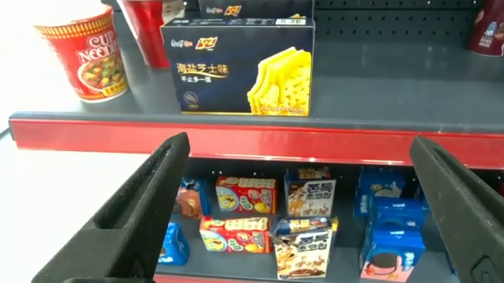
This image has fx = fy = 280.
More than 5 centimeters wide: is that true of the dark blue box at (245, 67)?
Yes

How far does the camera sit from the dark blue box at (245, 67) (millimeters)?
316 millimeters

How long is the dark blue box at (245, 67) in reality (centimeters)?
16 centimeters

